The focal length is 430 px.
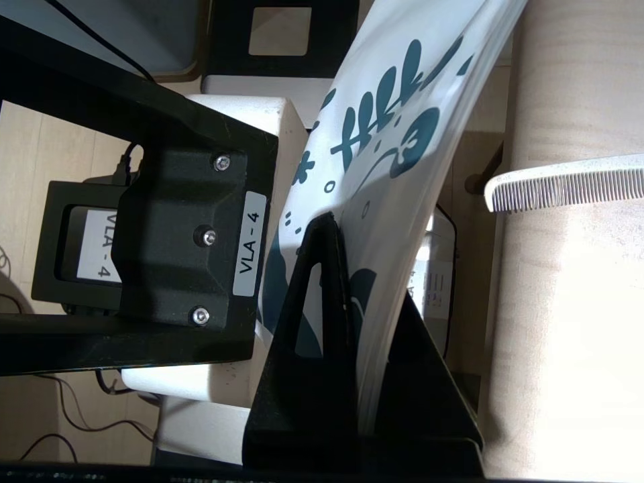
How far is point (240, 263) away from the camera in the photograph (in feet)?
0.53

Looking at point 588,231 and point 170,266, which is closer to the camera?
point 170,266

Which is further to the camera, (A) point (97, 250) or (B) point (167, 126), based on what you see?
(A) point (97, 250)

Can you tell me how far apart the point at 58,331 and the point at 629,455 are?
302 millimetres

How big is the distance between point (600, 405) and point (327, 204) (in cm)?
23.3

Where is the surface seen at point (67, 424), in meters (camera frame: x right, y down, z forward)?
(-0.732, 0.527, 1.191)

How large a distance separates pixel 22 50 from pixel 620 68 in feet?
1.06

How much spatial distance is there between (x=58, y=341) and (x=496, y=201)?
9.88 inches

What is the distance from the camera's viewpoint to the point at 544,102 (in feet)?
0.95

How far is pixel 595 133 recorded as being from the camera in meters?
0.28

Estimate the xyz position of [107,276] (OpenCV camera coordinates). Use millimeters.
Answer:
(-202, 32, 394)

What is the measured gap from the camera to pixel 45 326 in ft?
0.40

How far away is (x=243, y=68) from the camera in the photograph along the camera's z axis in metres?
0.43

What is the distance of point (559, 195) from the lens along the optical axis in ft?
0.90

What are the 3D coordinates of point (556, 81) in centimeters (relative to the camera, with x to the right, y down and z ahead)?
(15.4, -10.5, 28.9)

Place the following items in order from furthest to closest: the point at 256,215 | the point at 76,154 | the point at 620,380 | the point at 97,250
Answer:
the point at 76,154 → the point at 97,250 → the point at 620,380 → the point at 256,215

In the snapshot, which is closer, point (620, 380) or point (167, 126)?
point (167, 126)

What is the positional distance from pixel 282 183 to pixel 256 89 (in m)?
0.27

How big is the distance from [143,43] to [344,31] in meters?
0.83

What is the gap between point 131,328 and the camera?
13.7 cm

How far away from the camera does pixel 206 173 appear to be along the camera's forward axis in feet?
0.54

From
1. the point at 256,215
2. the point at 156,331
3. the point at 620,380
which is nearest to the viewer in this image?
the point at 156,331

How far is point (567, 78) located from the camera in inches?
11.28
